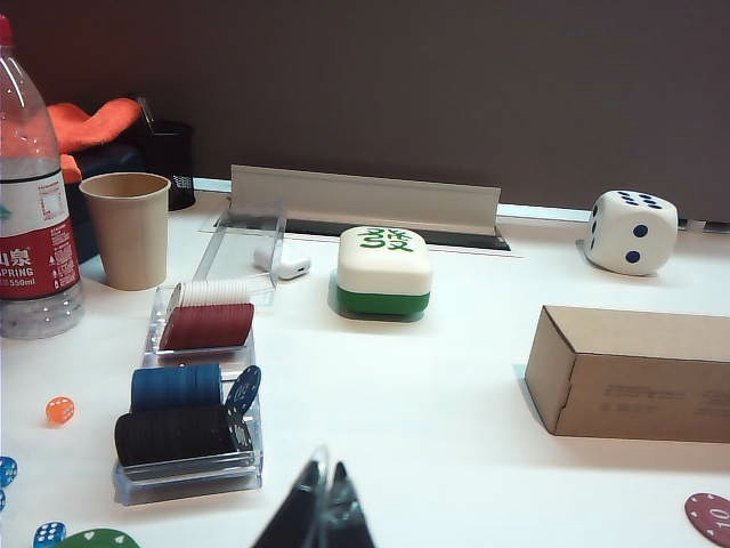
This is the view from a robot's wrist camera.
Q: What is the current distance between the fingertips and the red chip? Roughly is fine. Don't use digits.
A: thirty-one centimetres
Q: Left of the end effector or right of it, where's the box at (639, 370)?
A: right
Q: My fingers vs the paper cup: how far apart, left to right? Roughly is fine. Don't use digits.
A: left twenty-one centimetres
